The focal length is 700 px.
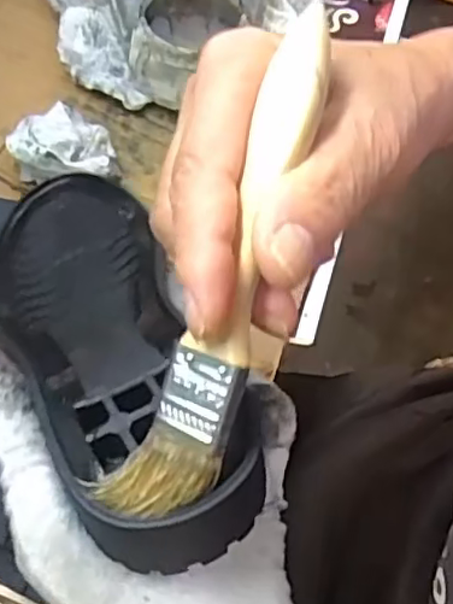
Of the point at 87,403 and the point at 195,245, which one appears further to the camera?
the point at 87,403

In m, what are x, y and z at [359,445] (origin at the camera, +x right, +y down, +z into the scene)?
(0.084, 0.090, 0.447)

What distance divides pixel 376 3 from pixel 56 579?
0.490 meters

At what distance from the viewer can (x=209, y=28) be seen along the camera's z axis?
0.465 meters

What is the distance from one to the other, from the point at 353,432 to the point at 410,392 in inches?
2.44

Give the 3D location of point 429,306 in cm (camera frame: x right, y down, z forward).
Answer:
(39.8, 0.9, 137.5)

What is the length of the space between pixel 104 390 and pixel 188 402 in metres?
0.051

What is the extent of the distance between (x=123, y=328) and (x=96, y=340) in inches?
0.41

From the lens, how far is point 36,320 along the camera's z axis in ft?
0.921

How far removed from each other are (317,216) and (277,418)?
7.7 cm

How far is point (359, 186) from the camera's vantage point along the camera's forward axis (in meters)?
0.184

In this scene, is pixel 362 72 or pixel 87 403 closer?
pixel 362 72

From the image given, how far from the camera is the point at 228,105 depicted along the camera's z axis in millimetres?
185

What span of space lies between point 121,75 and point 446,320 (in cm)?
106.7

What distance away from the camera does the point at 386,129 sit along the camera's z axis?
0.195m

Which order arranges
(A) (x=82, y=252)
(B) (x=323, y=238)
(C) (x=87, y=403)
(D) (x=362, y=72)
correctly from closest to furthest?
(B) (x=323, y=238)
(D) (x=362, y=72)
(C) (x=87, y=403)
(A) (x=82, y=252)

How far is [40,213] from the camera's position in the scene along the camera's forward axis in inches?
13.55

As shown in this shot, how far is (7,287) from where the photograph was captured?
304 mm

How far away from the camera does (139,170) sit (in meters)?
0.461

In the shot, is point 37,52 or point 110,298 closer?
point 110,298

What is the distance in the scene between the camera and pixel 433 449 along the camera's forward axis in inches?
15.79

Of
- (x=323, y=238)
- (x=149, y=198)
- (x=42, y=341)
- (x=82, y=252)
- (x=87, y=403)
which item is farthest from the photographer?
(x=149, y=198)

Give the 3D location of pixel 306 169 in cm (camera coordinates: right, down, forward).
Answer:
(2.1, -3.4, 18.0)
